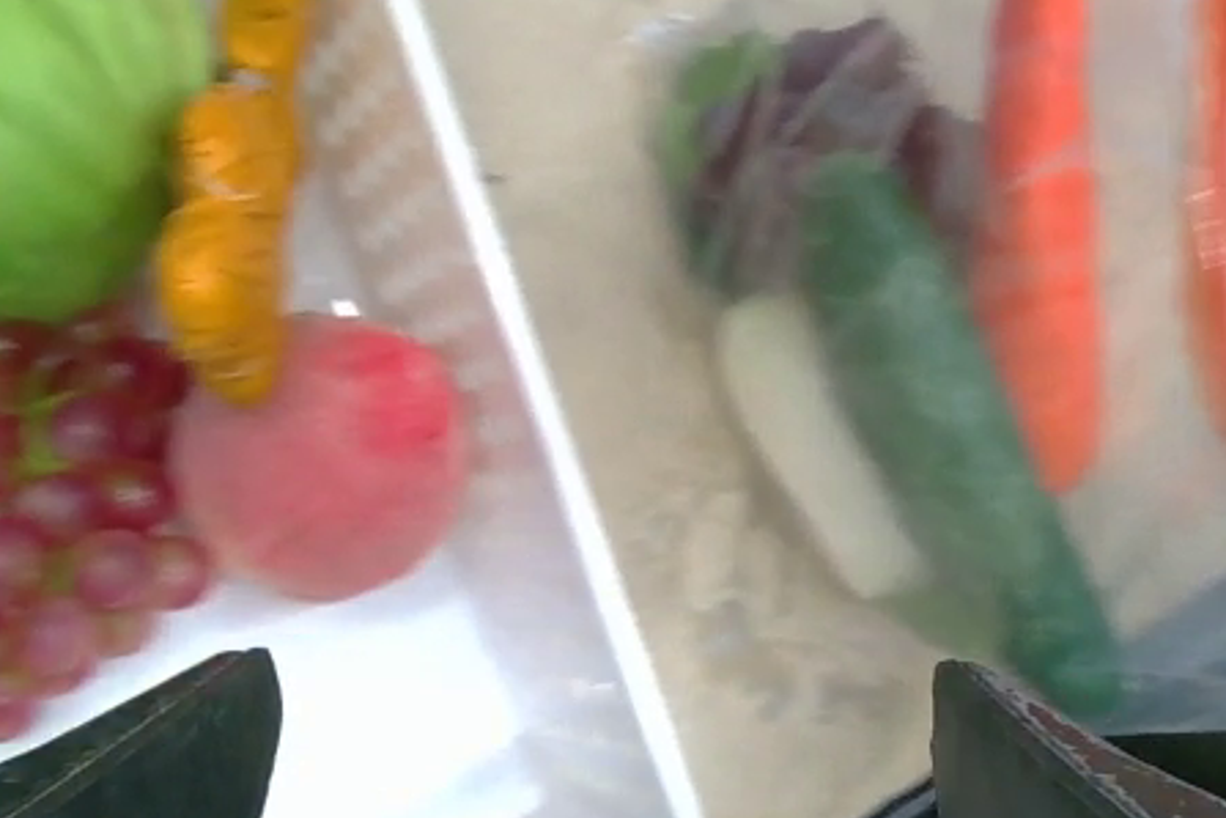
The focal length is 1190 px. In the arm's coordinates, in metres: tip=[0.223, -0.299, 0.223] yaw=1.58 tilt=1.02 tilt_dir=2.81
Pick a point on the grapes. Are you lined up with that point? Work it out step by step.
Grapes: pixel (4, 564)
Going straight down, the gripper lands at: (269, 629)
Gap right in the image: about -0.067 m
Gap up in the image: about 0.017 m
Image right, in the arm's axes = (cos(yaw), sin(yaw)) = (cos(1.58), sin(1.58)) = (-0.009, 1.000)
Image up, in the arm's axes = (-sin(yaw), cos(yaw)) = (-1.000, -0.009)
Move = gap right * image right + gap up * image up = -0.067 * (-0.009, 1.000) + 0.017 * (-1.000, -0.009) = (-0.016, -0.067) m
New position = tip + move = (0.223, -0.299) + (-0.016, -0.067) = (0.207, -0.366) m
Length of the move = sqrt((-0.016)^2 + (-0.067)^2) = 0.069 m
Lined up (within 0.02 m)? 0.069 >= 0.02, so no
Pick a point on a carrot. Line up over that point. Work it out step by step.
Carrot: pixel (1040, 179)
Going straight down, the gripper lands at: (269, 629)
Gap right in the image: about 0.181 m
Gap up in the image: about 0.126 m
Image right, in the arm's axes = (cos(yaw), sin(yaw)) = (cos(1.58), sin(1.58)) = (-0.009, 1.000)
Image up, in the arm's axes = (-sin(yaw), cos(yaw)) = (-1.000, -0.009)
Move = gap right * image right + gap up * image up = 0.181 * (-0.009, 1.000) + 0.126 * (-1.000, -0.009) = (-0.128, 0.180) m
New position = tip + move = (0.223, -0.299) + (-0.128, 0.180) = (0.095, -0.119) m
Length of the move = sqrt((-0.128)^2 + 0.180^2) = 0.221 m
Lined up before the move (within 0.02 m)? 0.221 >= 0.02, so no
